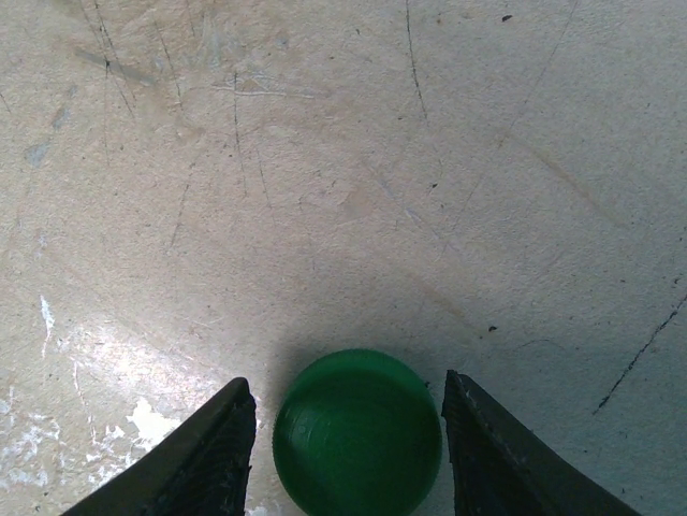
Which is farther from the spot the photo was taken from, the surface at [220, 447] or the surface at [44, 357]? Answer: The surface at [44, 357].
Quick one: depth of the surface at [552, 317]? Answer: 10.3 cm.
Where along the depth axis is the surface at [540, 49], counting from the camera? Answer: 10.8 cm.
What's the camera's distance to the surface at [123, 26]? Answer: 11.7 cm.
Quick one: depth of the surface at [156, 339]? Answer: 11.0 cm.
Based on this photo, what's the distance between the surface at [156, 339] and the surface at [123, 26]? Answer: 8.7 cm.
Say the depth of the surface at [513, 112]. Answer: 10.7 cm.
